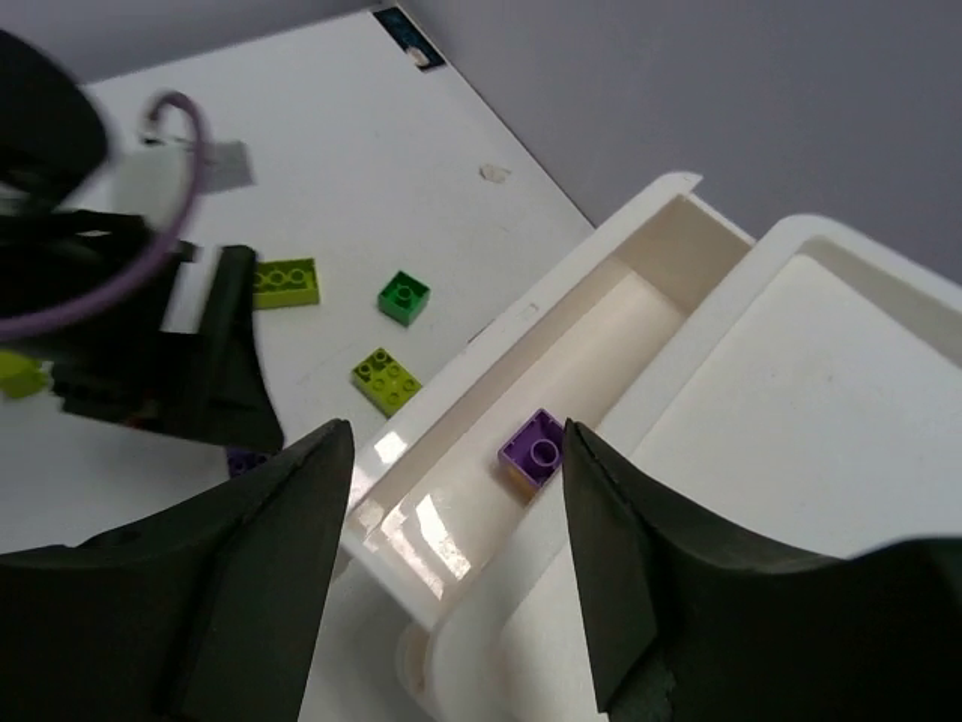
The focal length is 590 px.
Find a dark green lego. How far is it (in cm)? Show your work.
Location: (402, 300)
Opposite edges: (391, 316), (415, 280)
Size in pixels = √((415 - 391)² + (316 - 280)²) = 43 px
Real size ≈ 3.8 cm
Depth = focal length · real size / size in pixels = 590 · 3.8 / 43 = 52.1 cm
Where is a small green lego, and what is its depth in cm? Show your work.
Location: (382, 379)
Opposite edges: (368, 397), (399, 366)
Size in pixels = √((399 - 368)² + (397 - 366)²) = 44 px
Real size ≈ 3.4 cm
Depth = focal length · real size / size in pixels = 590 · 3.4 / 44 = 45.6 cm
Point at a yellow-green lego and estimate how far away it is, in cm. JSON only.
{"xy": [21, 375], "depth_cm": 40.3}
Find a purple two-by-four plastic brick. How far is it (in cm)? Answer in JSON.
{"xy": [532, 452], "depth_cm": 27.0}
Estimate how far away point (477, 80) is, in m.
0.634
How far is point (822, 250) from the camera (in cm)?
27.4
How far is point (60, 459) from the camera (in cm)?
40.7
